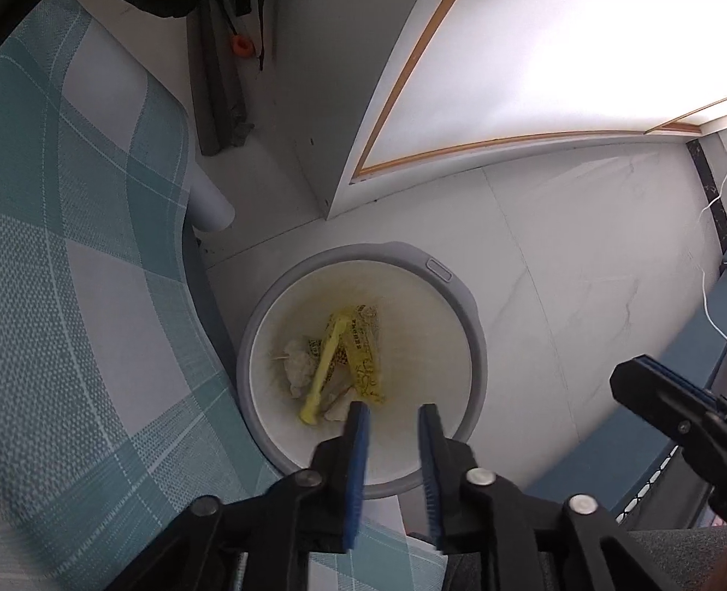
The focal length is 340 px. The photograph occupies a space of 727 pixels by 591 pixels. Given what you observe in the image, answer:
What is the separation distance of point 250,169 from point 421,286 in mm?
342

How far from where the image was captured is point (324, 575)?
152 mm

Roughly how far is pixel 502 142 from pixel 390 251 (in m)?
0.30

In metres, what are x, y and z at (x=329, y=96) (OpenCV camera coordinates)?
(-0.035, -0.185, 0.274)

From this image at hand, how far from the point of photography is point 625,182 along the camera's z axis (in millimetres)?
653

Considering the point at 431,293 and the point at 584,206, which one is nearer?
the point at 431,293

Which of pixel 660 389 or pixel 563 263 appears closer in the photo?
pixel 660 389

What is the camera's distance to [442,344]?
1.009 feet

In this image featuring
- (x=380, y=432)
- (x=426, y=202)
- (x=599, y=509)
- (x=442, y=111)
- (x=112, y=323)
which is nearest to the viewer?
(x=599, y=509)

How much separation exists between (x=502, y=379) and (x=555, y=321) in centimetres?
16.1

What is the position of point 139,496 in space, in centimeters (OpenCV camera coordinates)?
(-6.8, 5.6, 6.9)

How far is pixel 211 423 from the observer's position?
0.16 m

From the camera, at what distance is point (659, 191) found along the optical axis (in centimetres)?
70.0

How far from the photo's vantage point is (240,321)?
45.0 centimetres

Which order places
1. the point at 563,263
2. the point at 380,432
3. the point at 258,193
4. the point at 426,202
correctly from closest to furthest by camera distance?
the point at 380,432 → the point at 258,193 → the point at 426,202 → the point at 563,263

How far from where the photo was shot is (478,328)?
27.4 cm

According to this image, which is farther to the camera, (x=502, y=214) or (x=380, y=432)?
(x=502, y=214)

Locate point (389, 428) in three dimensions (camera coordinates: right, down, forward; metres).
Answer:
(0.026, 0.142, 0.340)

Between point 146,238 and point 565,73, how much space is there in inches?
14.74

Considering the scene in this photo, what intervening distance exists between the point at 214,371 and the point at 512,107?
382 millimetres

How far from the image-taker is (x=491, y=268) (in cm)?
53.9

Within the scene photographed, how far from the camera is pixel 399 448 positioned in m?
0.29

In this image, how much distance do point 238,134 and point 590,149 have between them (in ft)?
2.51
